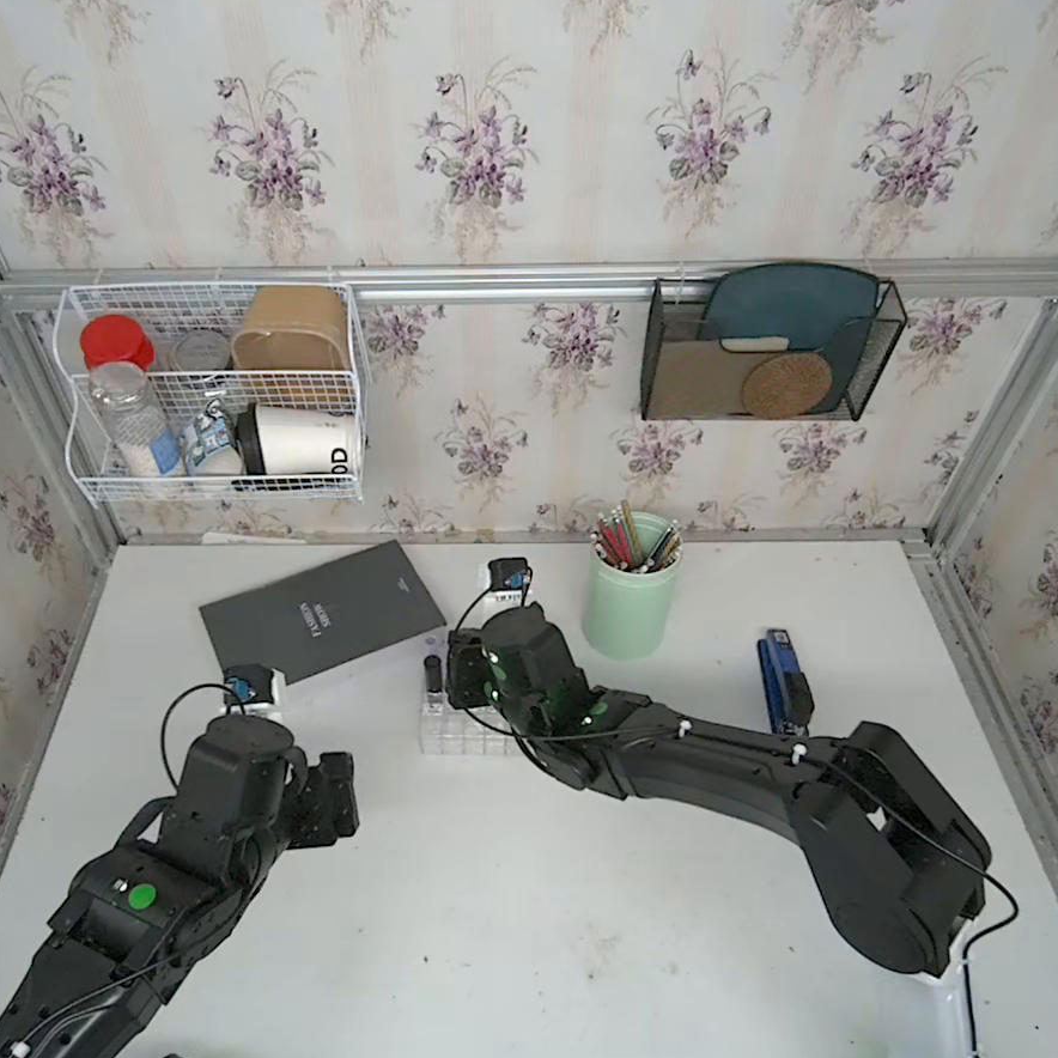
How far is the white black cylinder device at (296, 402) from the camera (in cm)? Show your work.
Real size ~ 9.7 cm
Opposite edges: (251, 401), (341, 403)
Apparent size = sqrt((341 - 251)**2 + (403 - 401)**2) = 90 px
Focal length ~ 870 px
Distance from the camera = focal length * real size / apparent size = 870 * 9.7 / 90 = 93.8 cm
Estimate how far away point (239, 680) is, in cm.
64.4
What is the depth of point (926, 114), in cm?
87.1
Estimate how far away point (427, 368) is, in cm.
108.0
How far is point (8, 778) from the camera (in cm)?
102.1
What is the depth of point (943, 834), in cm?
53.3
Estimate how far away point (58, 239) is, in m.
0.946
